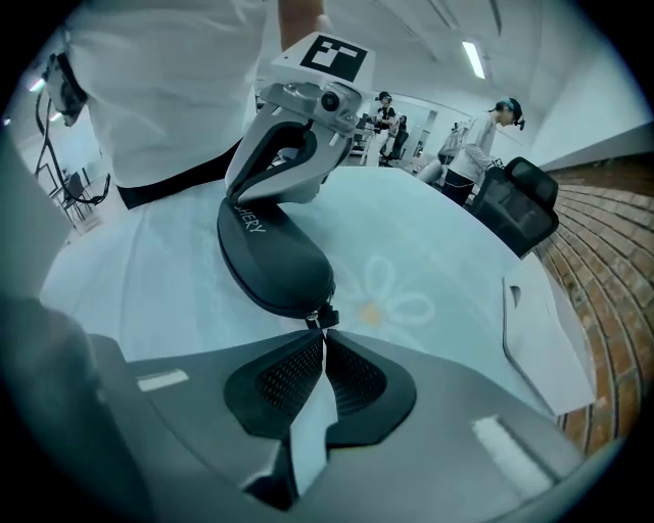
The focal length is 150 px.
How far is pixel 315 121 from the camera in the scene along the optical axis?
0.12 meters

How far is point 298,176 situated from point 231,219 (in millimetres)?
69

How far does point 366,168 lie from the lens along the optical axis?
0.47 meters

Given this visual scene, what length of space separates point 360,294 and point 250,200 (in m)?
0.14

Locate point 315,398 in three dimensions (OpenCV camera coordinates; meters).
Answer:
(-0.009, 0.106, 0.090)

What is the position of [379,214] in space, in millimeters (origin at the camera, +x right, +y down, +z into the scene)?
(98, -79, 277)

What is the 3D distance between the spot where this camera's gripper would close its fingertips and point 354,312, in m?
0.05

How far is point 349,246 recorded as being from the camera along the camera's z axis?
20.3cm

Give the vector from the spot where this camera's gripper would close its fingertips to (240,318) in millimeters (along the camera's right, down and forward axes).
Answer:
(-69, 1, 13)

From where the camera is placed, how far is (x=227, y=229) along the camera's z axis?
11.8cm

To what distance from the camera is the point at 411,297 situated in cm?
16.6

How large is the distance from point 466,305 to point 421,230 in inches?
6.25

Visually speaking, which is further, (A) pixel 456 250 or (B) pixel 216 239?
(A) pixel 456 250

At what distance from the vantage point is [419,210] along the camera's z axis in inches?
12.98

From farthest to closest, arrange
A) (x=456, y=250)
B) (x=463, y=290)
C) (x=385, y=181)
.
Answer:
(x=385, y=181), (x=456, y=250), (x=463, y=290)

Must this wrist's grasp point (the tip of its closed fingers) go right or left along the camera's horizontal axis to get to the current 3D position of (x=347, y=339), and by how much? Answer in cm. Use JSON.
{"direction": "right", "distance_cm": 2.0}

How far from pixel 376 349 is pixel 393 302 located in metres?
0.09

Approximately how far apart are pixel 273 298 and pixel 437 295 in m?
0.20

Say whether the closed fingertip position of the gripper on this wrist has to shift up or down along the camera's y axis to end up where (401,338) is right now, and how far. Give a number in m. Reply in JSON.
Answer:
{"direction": "down", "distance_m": 0.028}

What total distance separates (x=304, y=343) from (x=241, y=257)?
74mm

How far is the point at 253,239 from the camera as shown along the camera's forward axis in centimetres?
10.8

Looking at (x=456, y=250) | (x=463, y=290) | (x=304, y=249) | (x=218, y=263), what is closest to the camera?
(x=304, y=249)

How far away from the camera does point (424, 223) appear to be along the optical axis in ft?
0.96

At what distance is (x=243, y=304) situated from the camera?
0.417 feet

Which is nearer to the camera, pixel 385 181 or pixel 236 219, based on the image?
pixel 236 219

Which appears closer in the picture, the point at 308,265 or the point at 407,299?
the point at 308,265

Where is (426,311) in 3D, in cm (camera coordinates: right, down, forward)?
(11.6, 6.4, 15.7)
